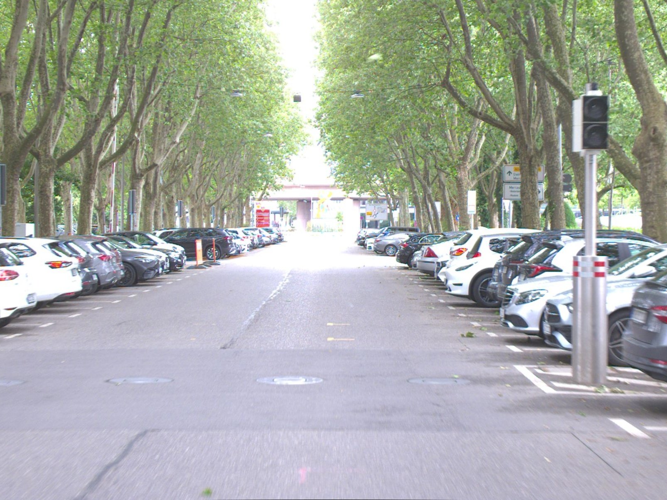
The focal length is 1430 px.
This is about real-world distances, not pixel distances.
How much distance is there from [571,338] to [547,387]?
8.14ft

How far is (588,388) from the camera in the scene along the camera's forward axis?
46.8 feet

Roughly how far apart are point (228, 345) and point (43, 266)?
8458 millimetres

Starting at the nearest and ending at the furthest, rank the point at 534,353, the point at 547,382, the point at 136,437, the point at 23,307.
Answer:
the point at 136,437
the point at 547,382
the point at 534,353
the point at 23,307

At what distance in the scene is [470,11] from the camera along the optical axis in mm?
61166

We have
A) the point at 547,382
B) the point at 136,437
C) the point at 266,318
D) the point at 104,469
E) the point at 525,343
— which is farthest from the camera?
the point at 266,318

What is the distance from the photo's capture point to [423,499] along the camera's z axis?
813 centimetres

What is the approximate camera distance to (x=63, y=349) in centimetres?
1846

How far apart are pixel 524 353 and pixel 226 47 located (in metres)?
48.5

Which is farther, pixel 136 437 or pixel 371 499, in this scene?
pixel 136 437

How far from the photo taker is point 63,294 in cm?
2660

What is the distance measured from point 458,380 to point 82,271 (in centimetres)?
1380

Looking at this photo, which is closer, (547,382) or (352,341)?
(547,382)

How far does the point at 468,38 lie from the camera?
201 feet

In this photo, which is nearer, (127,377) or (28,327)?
(127,377)

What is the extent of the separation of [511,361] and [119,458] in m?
7.92

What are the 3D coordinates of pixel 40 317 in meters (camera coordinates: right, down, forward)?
(-5.20, 1.19, 25.34)

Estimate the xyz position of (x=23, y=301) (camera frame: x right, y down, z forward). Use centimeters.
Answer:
(-467, 78, 2146)

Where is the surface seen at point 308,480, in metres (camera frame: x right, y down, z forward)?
(-0.15, 1.39, 8.70)

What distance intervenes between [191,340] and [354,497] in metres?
12.0

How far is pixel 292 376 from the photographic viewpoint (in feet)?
49.3

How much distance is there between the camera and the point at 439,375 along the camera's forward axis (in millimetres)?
15240

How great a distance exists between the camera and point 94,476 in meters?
8.78
